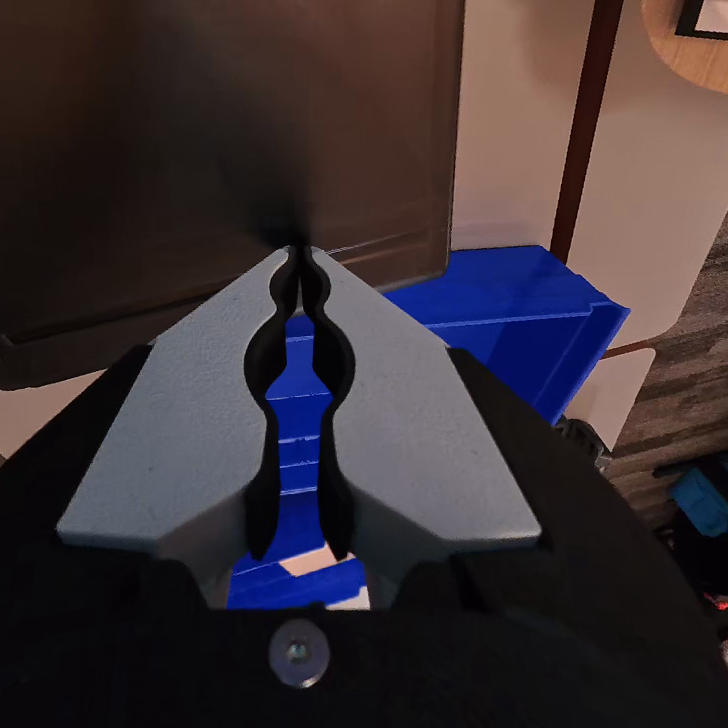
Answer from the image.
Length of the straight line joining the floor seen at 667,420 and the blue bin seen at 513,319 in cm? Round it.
Approximately 265 cm.
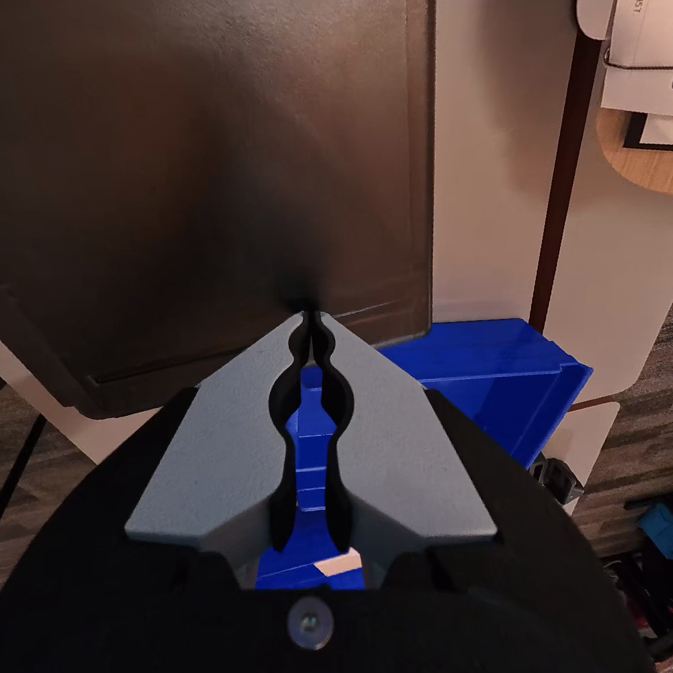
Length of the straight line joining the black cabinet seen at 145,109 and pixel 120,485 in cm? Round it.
Approximately 10 cm.
